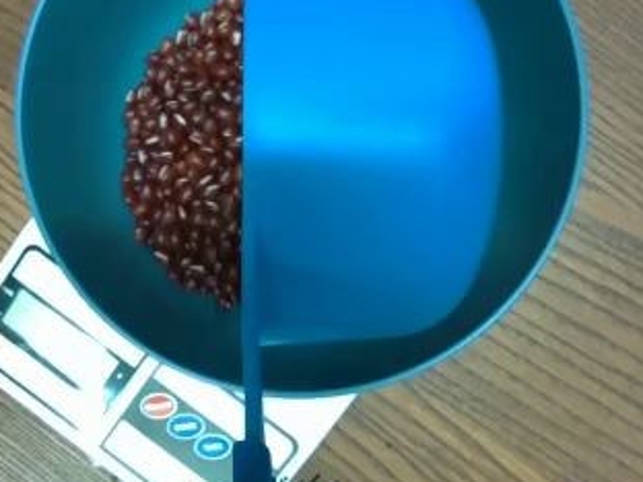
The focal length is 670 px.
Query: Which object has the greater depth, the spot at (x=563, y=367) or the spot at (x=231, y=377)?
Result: spot at (x=563, y=367)
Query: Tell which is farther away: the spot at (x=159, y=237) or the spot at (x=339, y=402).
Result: spot at (x=339, y=402)
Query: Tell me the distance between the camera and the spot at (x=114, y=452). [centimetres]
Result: 27.5
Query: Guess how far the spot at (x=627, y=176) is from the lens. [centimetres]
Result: 30.4
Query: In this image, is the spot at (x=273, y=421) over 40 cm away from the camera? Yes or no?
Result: No
